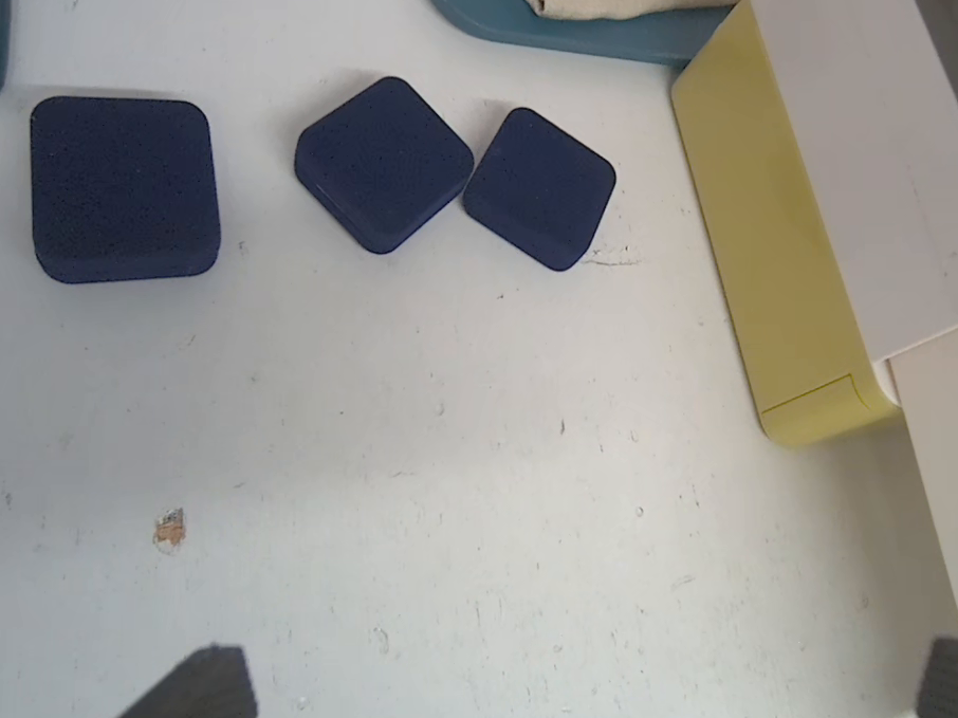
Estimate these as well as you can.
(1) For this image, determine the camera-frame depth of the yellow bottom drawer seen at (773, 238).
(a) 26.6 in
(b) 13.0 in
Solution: b
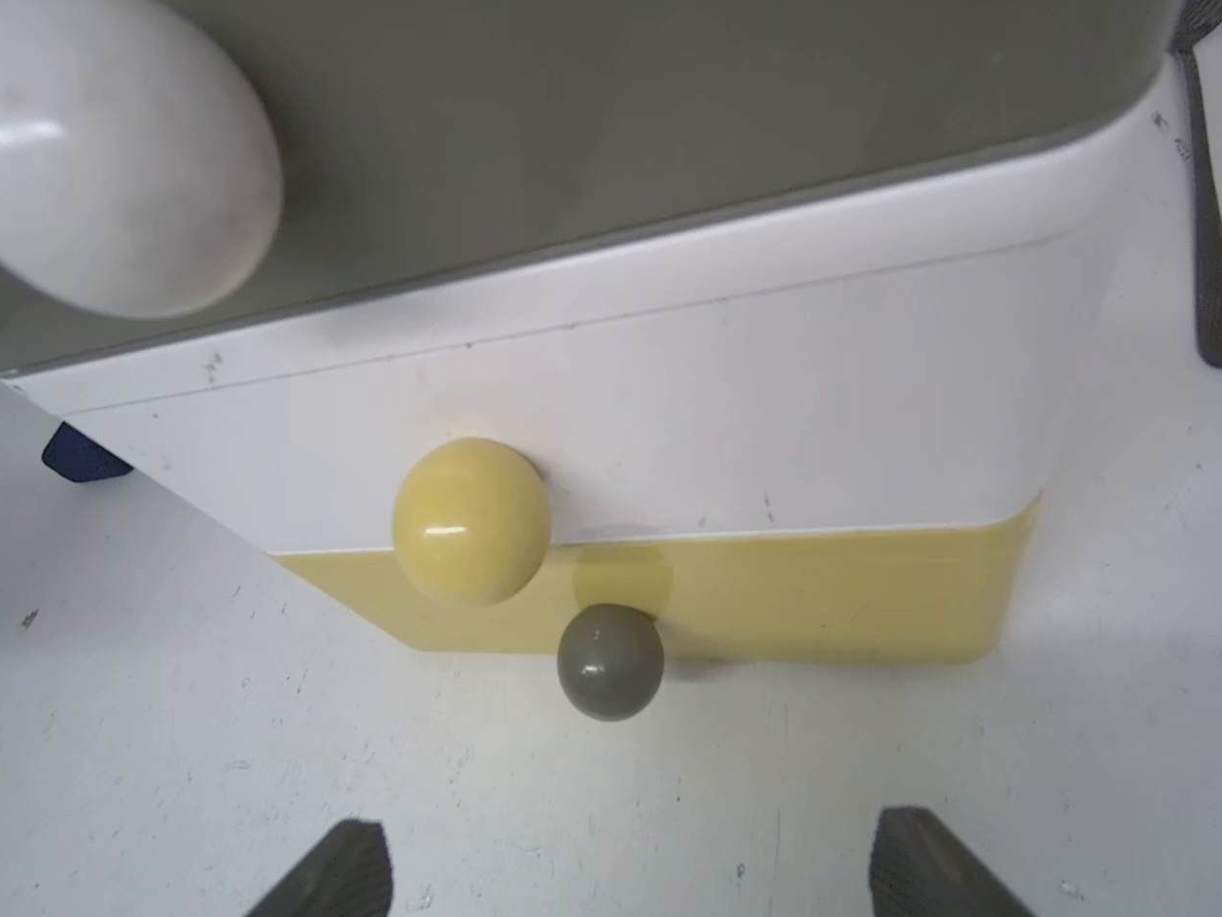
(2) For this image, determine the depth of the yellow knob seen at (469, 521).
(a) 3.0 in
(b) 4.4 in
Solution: b
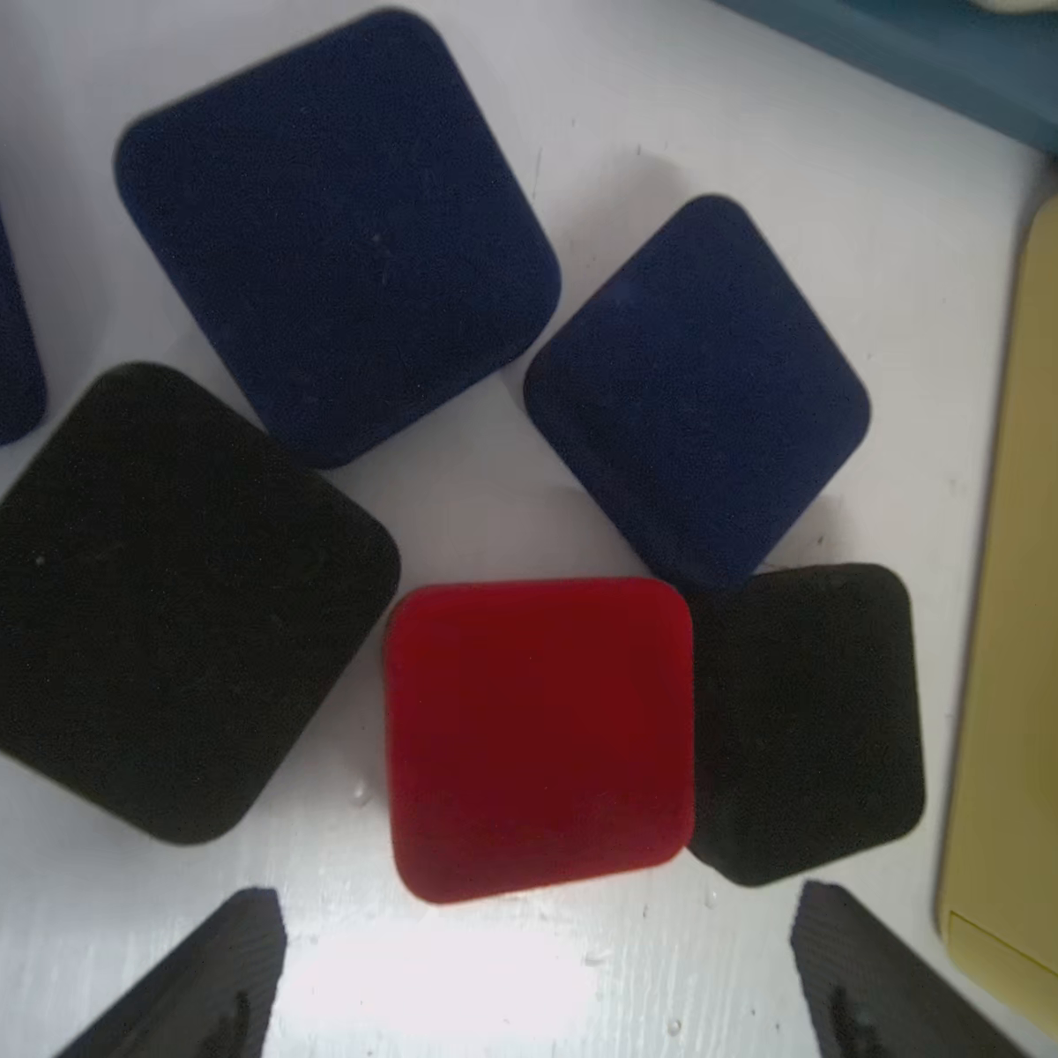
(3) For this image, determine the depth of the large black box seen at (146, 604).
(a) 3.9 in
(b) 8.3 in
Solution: a
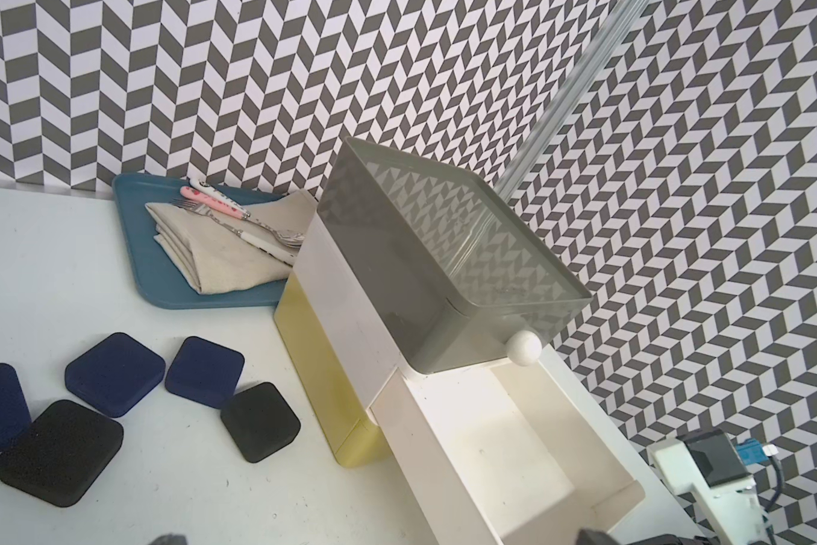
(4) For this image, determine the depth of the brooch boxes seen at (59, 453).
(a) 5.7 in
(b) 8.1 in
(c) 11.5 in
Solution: c
